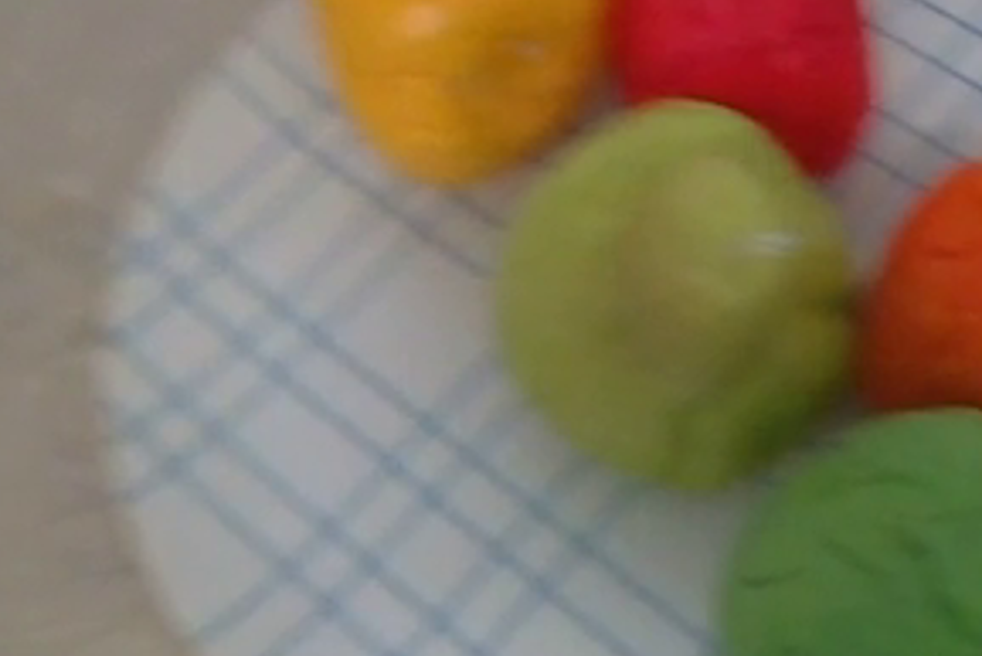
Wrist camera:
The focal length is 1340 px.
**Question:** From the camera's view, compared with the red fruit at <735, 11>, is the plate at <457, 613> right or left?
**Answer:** left

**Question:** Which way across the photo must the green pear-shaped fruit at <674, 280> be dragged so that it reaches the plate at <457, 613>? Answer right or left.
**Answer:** left

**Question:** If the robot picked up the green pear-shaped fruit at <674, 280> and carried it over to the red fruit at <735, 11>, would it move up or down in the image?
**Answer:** up

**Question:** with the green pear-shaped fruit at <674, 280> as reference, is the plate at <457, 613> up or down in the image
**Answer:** down

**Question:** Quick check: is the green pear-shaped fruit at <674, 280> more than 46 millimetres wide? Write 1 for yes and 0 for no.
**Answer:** 1

